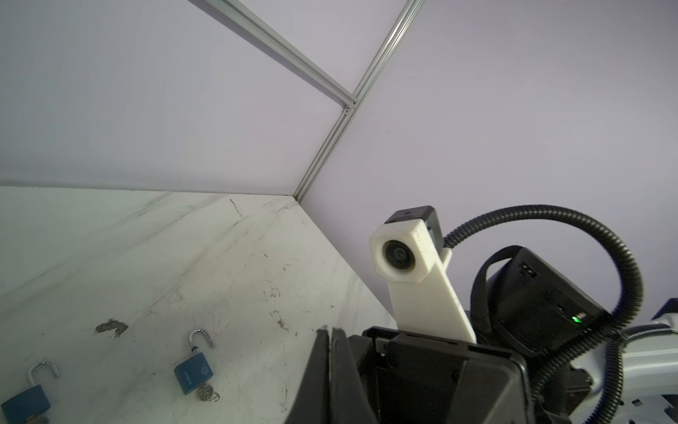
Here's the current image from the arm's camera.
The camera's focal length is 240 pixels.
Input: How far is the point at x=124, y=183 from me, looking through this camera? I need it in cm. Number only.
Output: 49.8
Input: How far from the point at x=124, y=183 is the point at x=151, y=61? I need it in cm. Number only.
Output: 24.2
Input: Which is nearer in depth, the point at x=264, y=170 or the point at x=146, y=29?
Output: point at x=146, y=29
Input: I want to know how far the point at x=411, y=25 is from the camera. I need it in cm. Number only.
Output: 72.1
